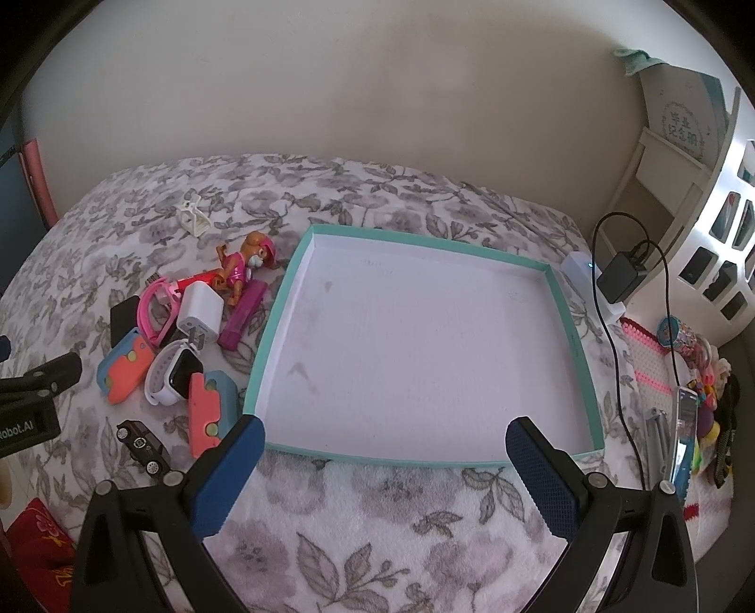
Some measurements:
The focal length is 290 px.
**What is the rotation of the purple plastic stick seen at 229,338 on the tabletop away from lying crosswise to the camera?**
80 degrees

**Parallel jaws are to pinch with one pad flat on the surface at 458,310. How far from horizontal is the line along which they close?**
89 degrees

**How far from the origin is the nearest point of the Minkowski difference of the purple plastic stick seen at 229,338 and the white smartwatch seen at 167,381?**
0.9 in

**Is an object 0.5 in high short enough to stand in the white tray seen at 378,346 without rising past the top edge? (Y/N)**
Y

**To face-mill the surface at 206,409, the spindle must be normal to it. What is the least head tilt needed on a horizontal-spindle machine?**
88 degrees

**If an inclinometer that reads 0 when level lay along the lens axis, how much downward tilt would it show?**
50 degrees

